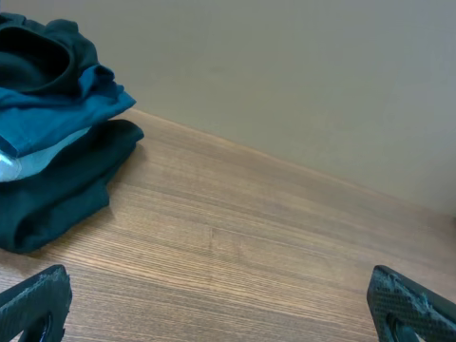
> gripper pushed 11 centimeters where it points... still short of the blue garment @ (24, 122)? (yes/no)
yes
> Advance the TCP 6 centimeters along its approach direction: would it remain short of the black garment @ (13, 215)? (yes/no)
yes
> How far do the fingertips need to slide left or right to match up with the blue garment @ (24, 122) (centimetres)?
16.8 left
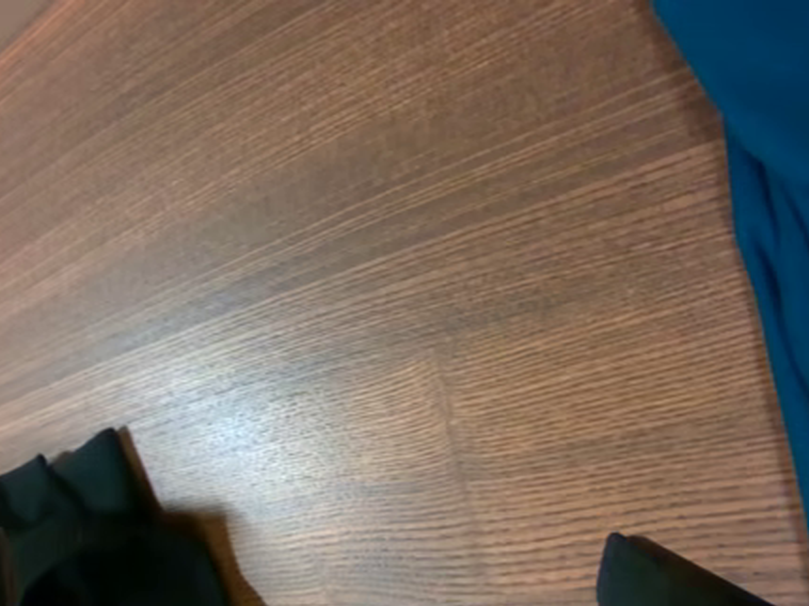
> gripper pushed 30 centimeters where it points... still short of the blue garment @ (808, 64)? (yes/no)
no
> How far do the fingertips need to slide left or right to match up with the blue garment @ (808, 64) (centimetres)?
14.4 right
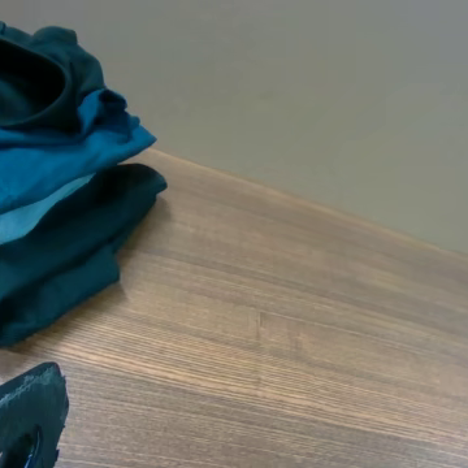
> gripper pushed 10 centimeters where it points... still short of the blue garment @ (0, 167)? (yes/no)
yes
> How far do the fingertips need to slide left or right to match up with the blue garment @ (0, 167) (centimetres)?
16.9 left
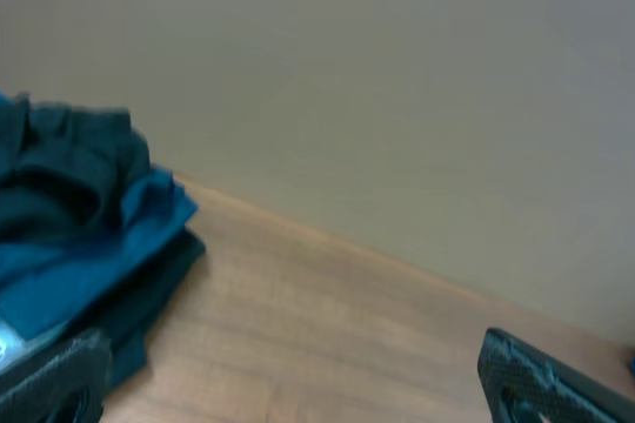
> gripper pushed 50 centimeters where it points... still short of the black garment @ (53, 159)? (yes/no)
no
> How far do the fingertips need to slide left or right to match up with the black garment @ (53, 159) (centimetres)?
19.3 left
